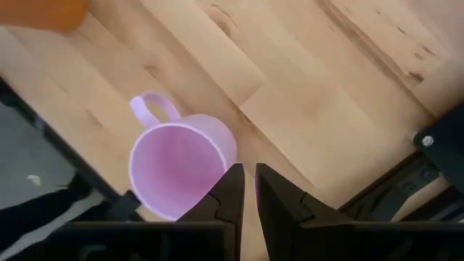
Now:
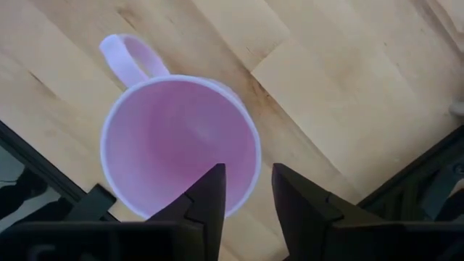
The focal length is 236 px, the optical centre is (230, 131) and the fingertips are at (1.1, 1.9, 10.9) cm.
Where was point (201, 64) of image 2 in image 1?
[202, 102]
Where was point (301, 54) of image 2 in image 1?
[277, 94]
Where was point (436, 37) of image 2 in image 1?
[387, 79]
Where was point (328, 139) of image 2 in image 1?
[302, 158]
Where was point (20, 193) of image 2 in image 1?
[70, 196]
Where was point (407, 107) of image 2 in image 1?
[368, 134]
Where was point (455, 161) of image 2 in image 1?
[405, 180]
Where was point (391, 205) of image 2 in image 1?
[353, 214]
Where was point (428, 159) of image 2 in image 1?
[386, 177]
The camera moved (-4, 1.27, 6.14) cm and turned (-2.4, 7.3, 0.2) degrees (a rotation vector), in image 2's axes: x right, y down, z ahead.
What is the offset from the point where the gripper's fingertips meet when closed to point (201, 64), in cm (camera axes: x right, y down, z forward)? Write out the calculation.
In image 1: (202, 102)
Lens distortion: small
Without the rotation = (202, 102) rotated by (2.4, -7.3, -0.2) degrees = (170, 91)
Shift in x = 170 − 201 = -31 px
Pixels from centre = 170 − 230 = -60 px
Depth = (focal length × move right − pixels from centre × move ahead) ÷ shift = (236 × (-4) − (-60) × 6.14) ÷ (-31) = (-944 − (-368.4)) ÷ (-31) = -575.6 ÷ (-31) = 18.6 cm
Right of the camera = (x − centre x) × depth ÷ focal length = (201 − 230) × 18.6 ÷ 236 = -2.3 cm
Down from the camera = (y − centre y) × depth ÷ focal length = (64 − 131) × 18.6 ÷ 236 = -5.3 cm
From the fingertips = (right, down, depth) − fingertips = (-2.3, -5.3, 18.6) − (1.1, 1.9, 10.9) = (-3.4, -7.2, 7.7) cm
Between the fingers? no
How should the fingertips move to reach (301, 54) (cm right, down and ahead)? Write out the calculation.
In image 1: (277, 94)
Lens distortion: small
Without the rotation = (277, 94) rotated by (2.4, -7.3, -0.2) degrees = (246, 84)
Shift in x = 246 − 301 = -55 px
Pixels from centre = 246 − 230 = 16 px
Depth = (focal length × move right − pixels from centre × move ahead) ÷ shift = (236 × (-4) − 16 × 6.14) ÷ (-55) = (-944 − 98.24) ÷ (-55) = -1042.24 ÷ (-55) = 18.9 cm
Right of the camera = (x − centre x) × depth ÷ focal length = (301 − 230) × 18.9 ÷ 236 = 5.7 cm
Down from the camera = (y − centre y) × depth ÷ focal length = (54 − 131) × 18.9 ÷ 236 = -6.2 cm
From the fingertips = (right, down, depth) − fingertips = (5.7, -6.2, 18.9) − (1.1, 1.9, 10.9) = (4.6, -8.1, 8.0) cm
Between the fingers? no
